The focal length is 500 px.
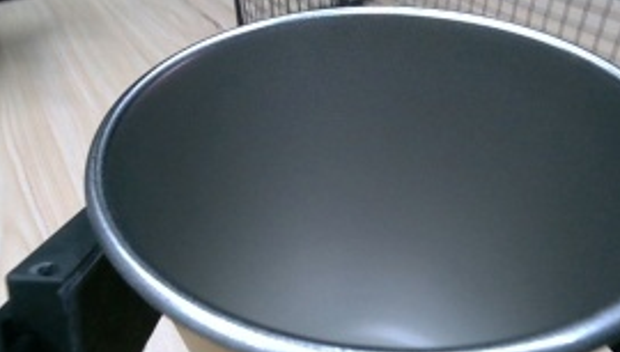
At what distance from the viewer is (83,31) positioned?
45.1 cm

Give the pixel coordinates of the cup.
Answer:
(393, 233)

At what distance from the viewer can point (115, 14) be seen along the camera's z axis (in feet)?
1.56

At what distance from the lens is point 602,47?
38.8 centimetres

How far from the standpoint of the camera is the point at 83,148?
1.032ft

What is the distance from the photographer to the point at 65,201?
0.911ft

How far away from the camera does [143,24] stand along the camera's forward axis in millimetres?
458

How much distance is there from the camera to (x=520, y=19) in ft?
1.42

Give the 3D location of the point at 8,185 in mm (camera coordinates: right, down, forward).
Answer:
(-174, 5, 290)

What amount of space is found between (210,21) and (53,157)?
0.21 meters

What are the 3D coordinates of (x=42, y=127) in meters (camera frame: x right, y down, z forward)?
(-0.178, -0.032, 0.334)

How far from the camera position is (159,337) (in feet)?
0.69
